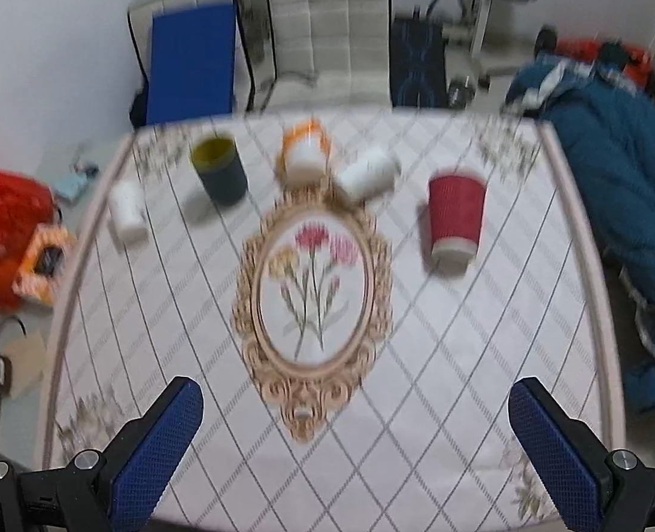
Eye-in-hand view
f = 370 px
Is the camera more than 90 centimeters away from the red ribbed paper cup located at (455,216)? no
the surface at (78,47) vs the table located at (466,377), which is further away the surface at (78,47)
Give the depth of the orange-and-white cup located at (306,154) relative to the camera. 52.8 centimeters
